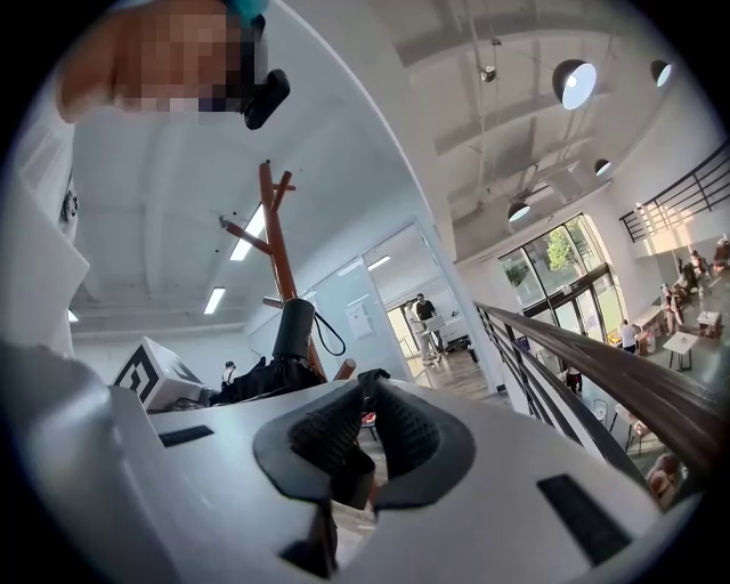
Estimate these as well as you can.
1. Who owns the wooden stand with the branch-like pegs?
I can't tell who owns it from the photo.
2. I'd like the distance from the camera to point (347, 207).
Roughly 2.73 m.
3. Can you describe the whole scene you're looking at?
I'm looking through a round, wide-angle view of a bright white indoor space, with my gripper at the bottom and a wooden stand with branch-like pegs behind it. On the right, a railing overlooks a lower floor with people, tables and tall windows, and hanging lamps are overhead. Through a doorway in the middle, people are standing in another room.
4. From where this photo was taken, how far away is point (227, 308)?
4.20 m from the camera.
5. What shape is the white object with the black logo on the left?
Like a box or cube
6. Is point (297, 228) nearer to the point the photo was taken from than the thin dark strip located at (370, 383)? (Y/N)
N.
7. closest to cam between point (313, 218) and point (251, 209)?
point (251, 209)
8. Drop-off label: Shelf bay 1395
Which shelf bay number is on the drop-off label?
Bay 1395
